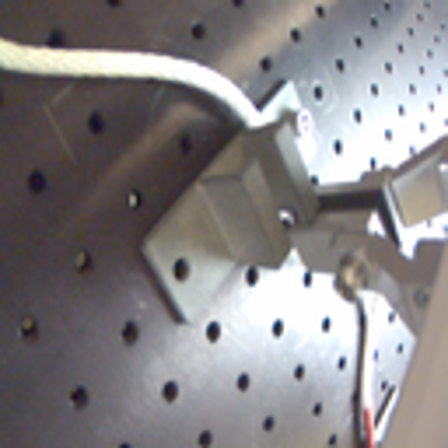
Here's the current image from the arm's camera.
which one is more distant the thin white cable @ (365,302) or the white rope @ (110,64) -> I'd go with the thin white cable.
